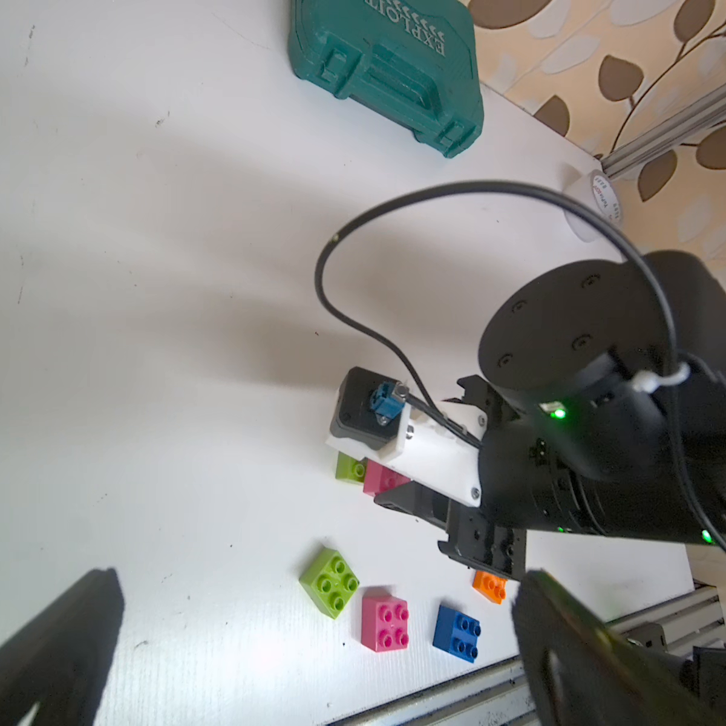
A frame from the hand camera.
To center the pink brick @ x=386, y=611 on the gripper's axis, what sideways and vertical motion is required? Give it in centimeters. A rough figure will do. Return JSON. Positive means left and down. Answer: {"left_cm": -5, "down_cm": 21}
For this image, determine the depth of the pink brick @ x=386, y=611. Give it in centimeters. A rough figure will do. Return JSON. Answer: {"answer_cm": 31}
